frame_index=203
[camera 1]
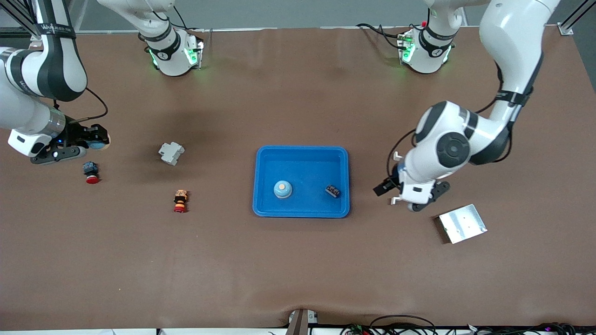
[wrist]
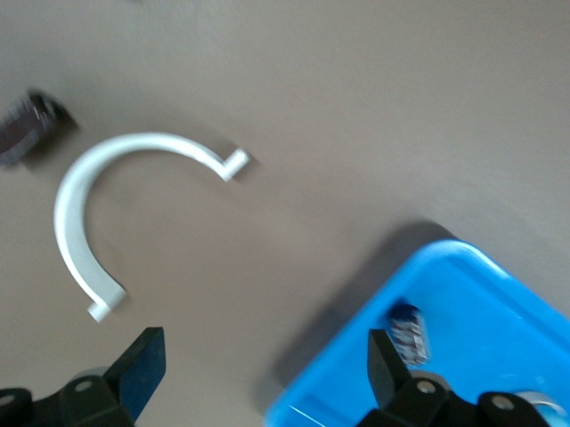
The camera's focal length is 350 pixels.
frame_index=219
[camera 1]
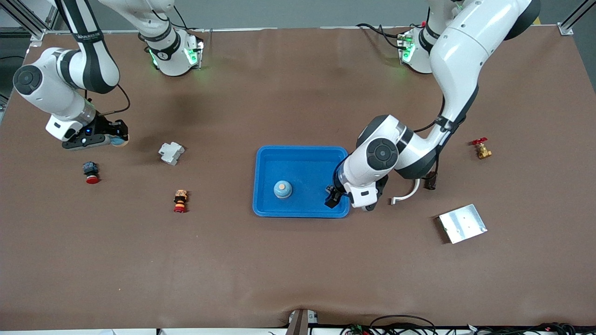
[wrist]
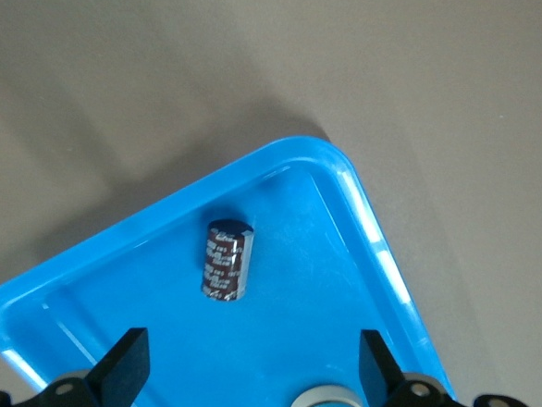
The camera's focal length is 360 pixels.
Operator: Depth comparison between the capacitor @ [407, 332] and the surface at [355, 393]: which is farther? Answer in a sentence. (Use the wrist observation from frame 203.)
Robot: Of the capacitor @ [407, 332] and the surface at [355, 393], the camera is farther from the surface at [355, 393].
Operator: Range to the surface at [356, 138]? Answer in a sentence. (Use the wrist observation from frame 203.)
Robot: The surface at [356, 138] lies at roughly 0.278 m from the camera.
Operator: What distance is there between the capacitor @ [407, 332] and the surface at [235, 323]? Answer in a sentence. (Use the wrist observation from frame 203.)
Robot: The Euclidean distance from the capacitor @ [407, 332] to the surface at [235, 323] measures 0.156 m.
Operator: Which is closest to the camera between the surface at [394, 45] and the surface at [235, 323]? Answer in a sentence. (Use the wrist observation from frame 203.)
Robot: Comparing the surface at [394, 45] and the surface at [235, 323], the smaller distance from the camera belongs to the surface at [394, 45].
